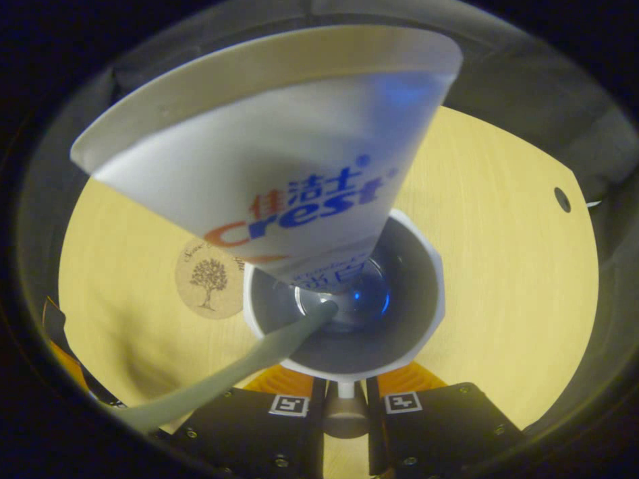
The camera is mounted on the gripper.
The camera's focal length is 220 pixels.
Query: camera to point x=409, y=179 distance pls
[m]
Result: Maybe 0.203 meters.
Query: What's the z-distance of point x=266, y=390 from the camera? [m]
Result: Somewhere near 0.071 meters.
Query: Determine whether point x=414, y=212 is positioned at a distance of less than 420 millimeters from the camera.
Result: Yes
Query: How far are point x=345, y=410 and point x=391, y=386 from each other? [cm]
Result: 2.4 centimeters
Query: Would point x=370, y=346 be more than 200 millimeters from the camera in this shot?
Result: No
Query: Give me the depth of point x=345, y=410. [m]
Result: Roughly 0.060 meters from the viewpoint.
